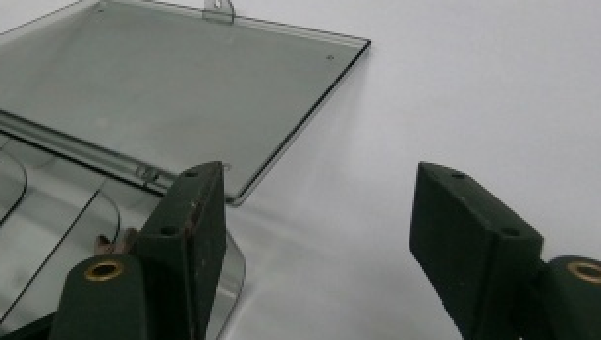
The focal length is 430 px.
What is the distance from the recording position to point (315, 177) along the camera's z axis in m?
0.177

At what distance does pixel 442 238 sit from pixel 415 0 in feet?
0.583

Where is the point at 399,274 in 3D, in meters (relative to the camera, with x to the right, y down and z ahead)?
(0.035, 0.037, 0.152)

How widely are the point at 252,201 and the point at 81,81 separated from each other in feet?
0.429

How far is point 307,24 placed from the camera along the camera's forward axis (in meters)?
0.229

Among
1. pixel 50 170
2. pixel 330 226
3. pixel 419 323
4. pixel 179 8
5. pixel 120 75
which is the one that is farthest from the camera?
pixel 179 8

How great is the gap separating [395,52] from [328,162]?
0.070 meters

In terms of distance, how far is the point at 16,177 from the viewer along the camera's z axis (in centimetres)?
19.6

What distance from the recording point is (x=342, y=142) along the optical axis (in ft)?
0.608

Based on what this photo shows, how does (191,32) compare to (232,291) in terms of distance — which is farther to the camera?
(191,32)

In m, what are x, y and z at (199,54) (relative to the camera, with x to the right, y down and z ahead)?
(-0.055, -0.062, 0.229)

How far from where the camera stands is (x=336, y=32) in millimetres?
222

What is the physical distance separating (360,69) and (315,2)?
0.189 ft

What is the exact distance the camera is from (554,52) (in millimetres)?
197

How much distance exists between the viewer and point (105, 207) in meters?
0.182

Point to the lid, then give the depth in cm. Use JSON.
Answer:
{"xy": [154, 83], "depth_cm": 22.1}

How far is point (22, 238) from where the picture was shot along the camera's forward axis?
178 mm

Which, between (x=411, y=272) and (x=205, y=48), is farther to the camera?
(x=205, y=48)
